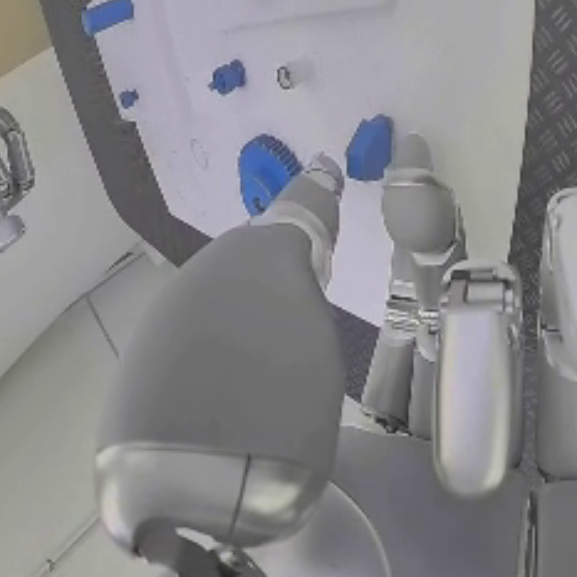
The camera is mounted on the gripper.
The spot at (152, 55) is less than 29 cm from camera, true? yes
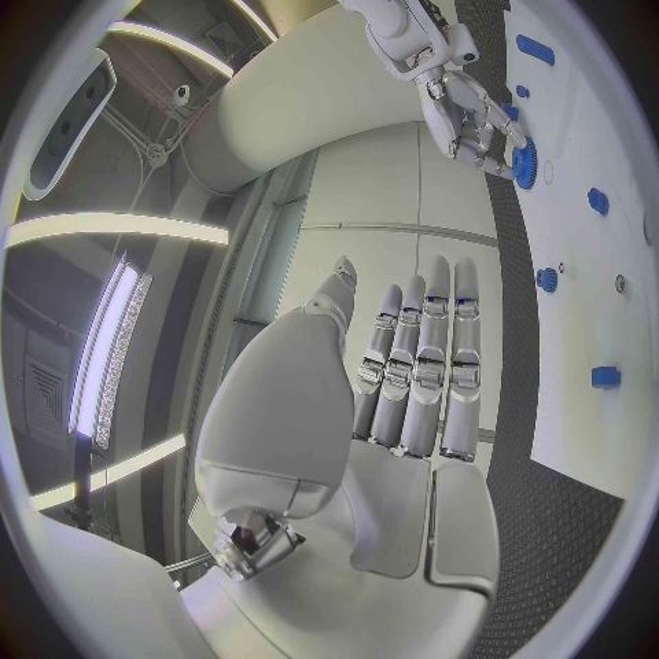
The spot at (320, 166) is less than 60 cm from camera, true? no
